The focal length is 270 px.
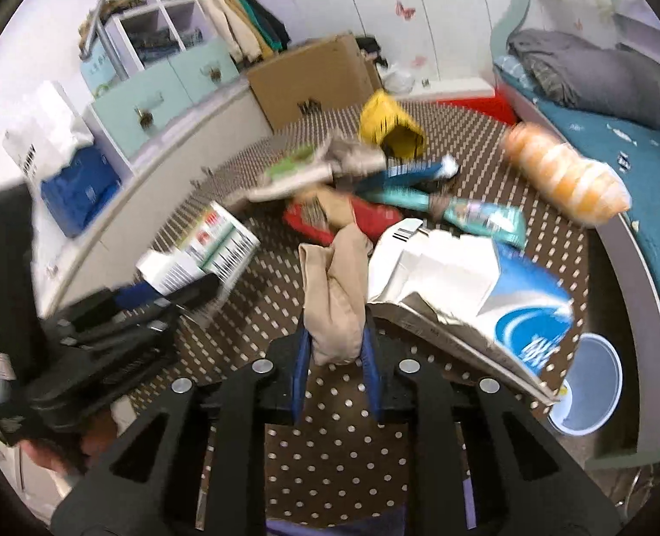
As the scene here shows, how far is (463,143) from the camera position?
9.72 inches

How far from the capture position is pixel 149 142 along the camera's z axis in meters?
0.636

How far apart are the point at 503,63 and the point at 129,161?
6.048ft

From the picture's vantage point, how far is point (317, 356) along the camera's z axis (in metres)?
0.112

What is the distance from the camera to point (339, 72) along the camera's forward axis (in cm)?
81.3

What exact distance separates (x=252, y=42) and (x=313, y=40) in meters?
0.489

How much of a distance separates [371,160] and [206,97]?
3.276 ft

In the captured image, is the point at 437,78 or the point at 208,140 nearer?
the point at 208,140

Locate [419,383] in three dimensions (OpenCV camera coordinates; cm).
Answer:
(2.6, 3.4, 7.0)

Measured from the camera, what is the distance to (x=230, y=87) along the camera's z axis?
36.02 inches

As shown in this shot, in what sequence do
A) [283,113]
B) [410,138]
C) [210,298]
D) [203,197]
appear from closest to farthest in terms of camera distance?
[210,298] < [410,138] < [203,197] < [283,113]

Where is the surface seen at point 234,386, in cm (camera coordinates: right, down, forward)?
(-2.8, 3.5, 6.9)

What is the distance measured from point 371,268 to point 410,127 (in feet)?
0.569

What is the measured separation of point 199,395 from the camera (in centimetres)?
6.9

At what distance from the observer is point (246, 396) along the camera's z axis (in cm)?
6.5

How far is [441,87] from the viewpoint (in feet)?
3.706

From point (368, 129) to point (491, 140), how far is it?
14.3 cm

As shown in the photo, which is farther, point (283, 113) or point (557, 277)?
point (283, 113)

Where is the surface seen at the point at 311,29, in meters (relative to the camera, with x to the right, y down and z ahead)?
(-0.121, -1.421, 1.108)

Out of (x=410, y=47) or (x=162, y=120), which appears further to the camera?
(x=410, y=47)

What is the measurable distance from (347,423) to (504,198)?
8.07 inches

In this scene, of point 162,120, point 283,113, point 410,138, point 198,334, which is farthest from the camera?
point 283,113

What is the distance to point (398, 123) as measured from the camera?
219 millimetres
